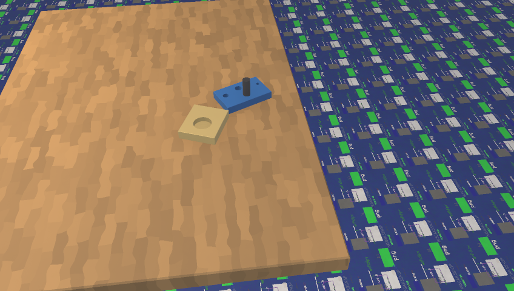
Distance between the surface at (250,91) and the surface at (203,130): 11.7cm
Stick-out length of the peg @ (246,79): 3.1cm
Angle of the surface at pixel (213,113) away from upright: 90 deg
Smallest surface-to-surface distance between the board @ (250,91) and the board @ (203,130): 0.6cm
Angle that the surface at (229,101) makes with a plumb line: 90 deg
